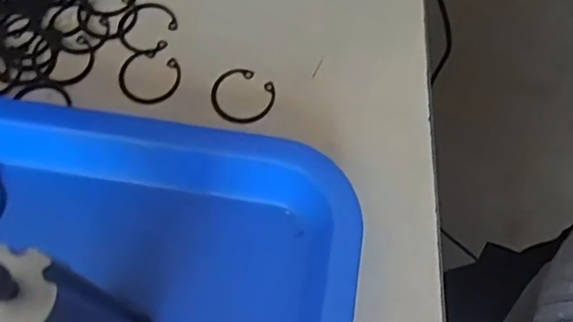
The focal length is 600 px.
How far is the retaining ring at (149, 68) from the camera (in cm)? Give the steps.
Opposite edges: (158, 41), (158, 104)
Actual span: about 3.7 cm
Span in the image = 104 - 41 = 63 px
Depth = focal length * actual span / span in the image = 600 * 3.7 / 63 = 35.2 cm
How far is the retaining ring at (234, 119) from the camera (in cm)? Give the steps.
Opposite edges: (210, 96), (275, 96)
Actual span: about 3.7 cm
Span in the image = 275 - 210 = 65 px
Depth = focal length * actual span / span in the image = 600 * 3.7 / 65 = 34.2 cm
